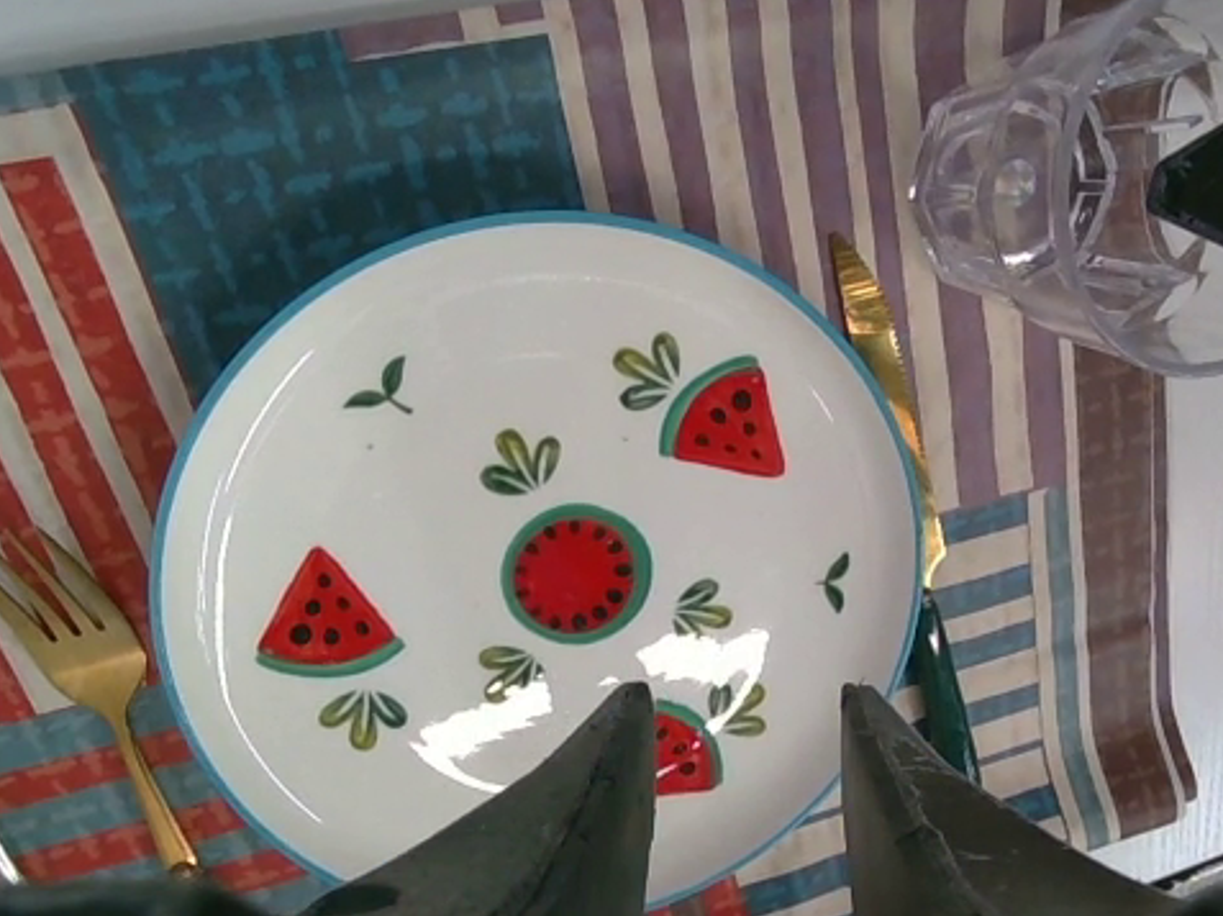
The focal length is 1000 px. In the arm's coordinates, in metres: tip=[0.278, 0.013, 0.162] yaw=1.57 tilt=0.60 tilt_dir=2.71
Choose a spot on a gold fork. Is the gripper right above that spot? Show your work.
Gold fork: pixel (88, 647)
Where the gripper would land: (609, 492)
Gap right in the image ≈ -0.135 m
Gap up in the image ≈ -0.030 m
Image right, in the arm's axes = (cos(yaw), sin(yaw)) = (cos(1.57), sin(1.57)) = (0.001, 1.000)
Image up, in the arm's axes = (-sin(yaw), cos(yaw)) = (-1.000, 0.001)
Move = gap right · image right + gap up · image up = -0.135 · (0.001, 1.000) + (-0.030) · (-1.000, 0.001) = (0.030, -0.135) m
New position = tip + move = (0.278, 0.013) + (0.030, -0.135) = (0.308, -0.122) m
Distance to move = √(0.030² + (-0.135)²) = 0.138 m
Lined up (within 0.02 m)? 0.138 ≥ 0.02, so no
